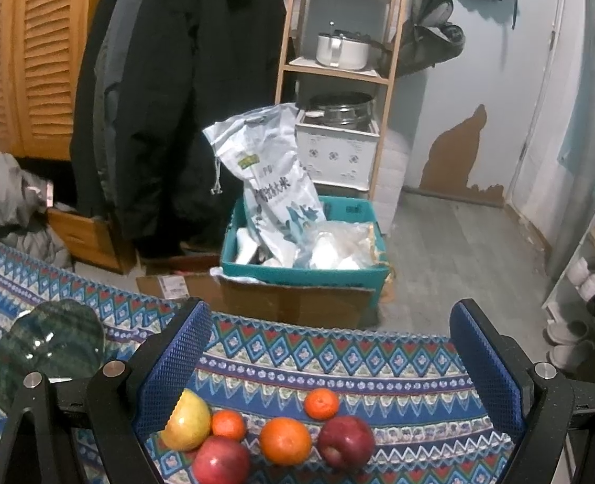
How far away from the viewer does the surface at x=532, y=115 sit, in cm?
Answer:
About 136 centimetres from the camera.
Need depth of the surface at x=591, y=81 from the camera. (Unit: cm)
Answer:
It's 84 centimetres away.
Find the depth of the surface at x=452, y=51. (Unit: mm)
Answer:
The depth is 668 millimetres.
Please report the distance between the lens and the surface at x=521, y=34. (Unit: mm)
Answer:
1115 millimetres, roughly.
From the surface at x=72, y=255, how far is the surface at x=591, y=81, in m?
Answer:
Looks like 2.30 metres.
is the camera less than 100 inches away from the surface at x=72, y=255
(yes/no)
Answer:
yes
